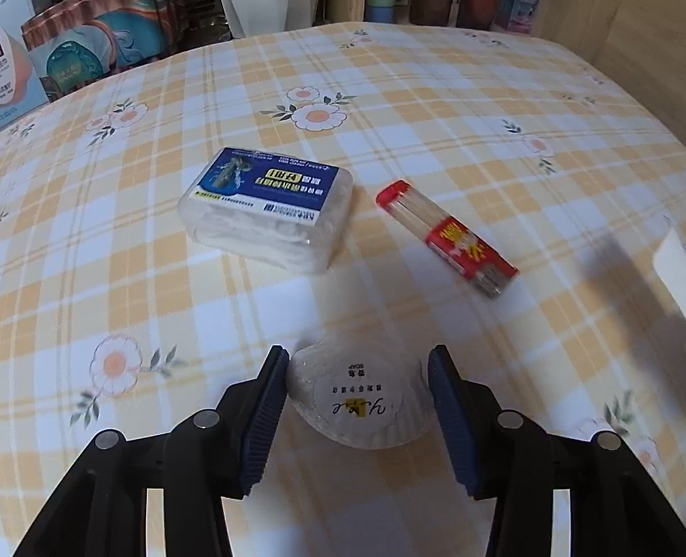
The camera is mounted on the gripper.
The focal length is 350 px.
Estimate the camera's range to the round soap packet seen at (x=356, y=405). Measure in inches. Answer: 4.2 inches
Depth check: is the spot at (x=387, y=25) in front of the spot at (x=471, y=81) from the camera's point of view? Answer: no
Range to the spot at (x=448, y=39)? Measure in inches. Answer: 14.2 inches
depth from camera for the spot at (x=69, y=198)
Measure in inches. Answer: 7.6 inches
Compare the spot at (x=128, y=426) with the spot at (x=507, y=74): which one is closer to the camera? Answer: the spot at (x=128, y=426)
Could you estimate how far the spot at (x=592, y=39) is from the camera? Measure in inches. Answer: 16.9 inches
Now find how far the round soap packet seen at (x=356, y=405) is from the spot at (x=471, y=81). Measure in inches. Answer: 12.6 inches
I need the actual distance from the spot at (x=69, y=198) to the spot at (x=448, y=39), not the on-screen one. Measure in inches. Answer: 17.7 inches
